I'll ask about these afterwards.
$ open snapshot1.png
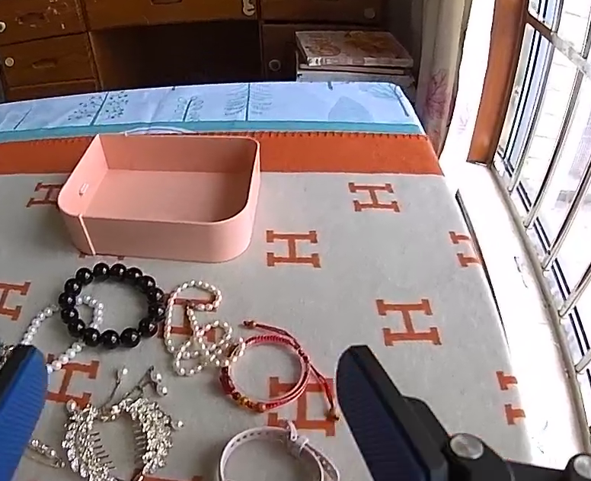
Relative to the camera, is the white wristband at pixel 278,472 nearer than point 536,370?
yes
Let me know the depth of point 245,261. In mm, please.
approximately 409 mm
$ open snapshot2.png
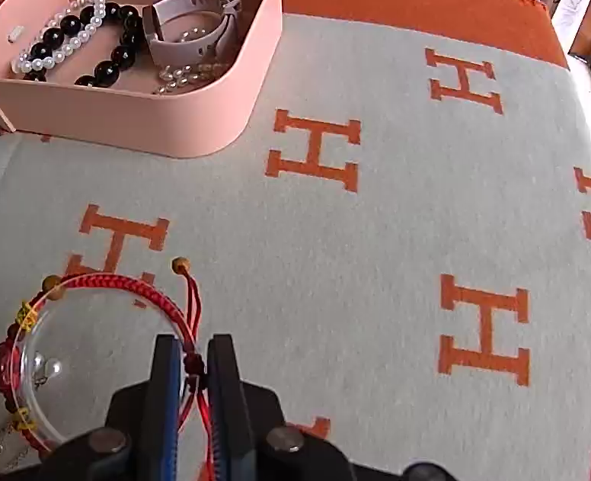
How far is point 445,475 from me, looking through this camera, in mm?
approximately 69 mm
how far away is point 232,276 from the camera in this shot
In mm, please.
approximately 204 mm
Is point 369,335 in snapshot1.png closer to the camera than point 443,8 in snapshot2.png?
no
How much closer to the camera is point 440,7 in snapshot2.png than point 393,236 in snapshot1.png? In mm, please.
143 mm
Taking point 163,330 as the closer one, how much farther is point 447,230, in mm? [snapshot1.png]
approximately 89 mm
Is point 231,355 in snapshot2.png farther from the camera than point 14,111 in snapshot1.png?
no
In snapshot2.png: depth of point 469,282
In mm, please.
approximately 205 mm
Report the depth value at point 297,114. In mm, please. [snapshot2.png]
approximately 246 mm
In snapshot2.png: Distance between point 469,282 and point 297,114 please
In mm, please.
approximately 124 mm
